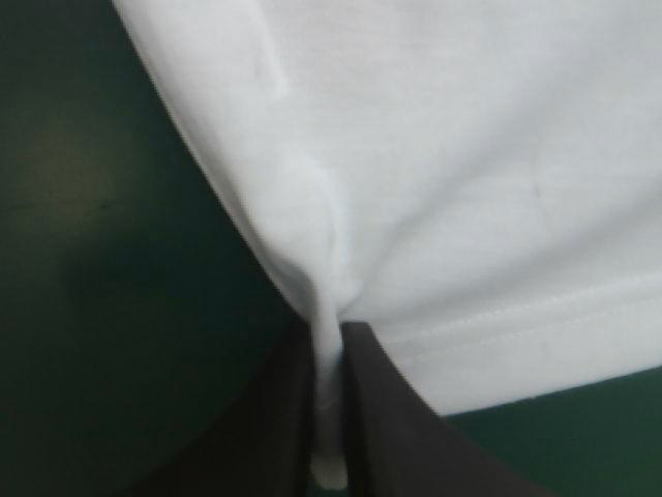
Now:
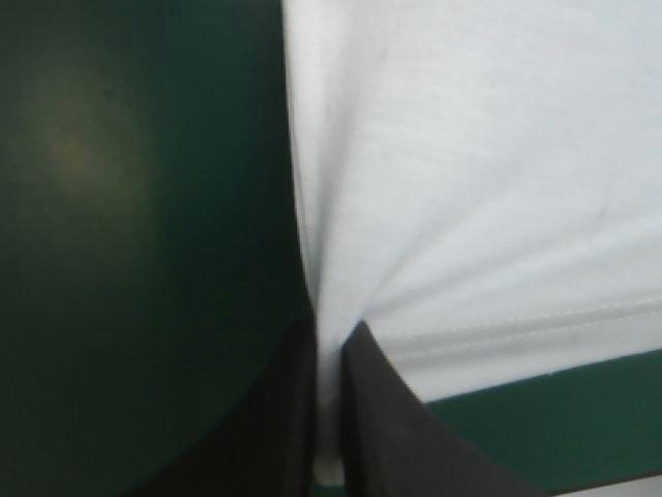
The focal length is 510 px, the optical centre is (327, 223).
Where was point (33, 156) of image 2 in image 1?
out of view
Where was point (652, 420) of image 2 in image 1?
out of view
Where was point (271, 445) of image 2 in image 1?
on the gripper
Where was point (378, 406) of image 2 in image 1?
on the gripper
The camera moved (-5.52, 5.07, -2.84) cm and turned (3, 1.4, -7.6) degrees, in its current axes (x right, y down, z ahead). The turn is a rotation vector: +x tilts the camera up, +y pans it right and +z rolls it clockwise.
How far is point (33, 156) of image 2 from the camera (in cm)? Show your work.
Same point in image 1: out of view, so can't triangulate
Estimated depth ≈ 13.2 cm
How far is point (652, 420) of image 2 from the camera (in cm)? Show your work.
Same point in image 1: out of view, so can't triangulate
Estimated depth ≈ 16.8 cm
